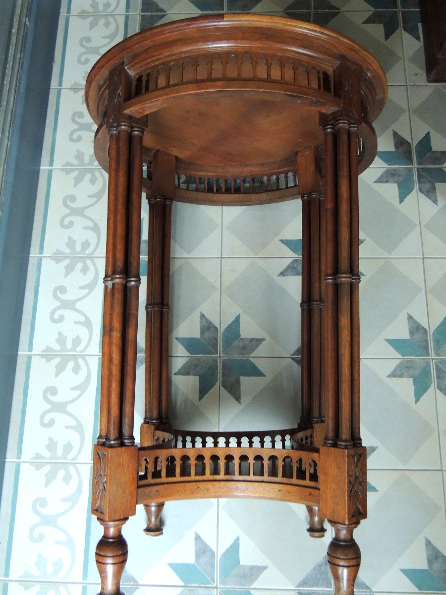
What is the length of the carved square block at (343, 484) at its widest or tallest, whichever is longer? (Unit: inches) Approximately 3.8 inches.
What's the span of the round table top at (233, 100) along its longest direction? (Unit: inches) Approximately 16.0 inches.
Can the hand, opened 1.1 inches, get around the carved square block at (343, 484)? Nope.
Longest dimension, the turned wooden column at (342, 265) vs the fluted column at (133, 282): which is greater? The turned wooden column.
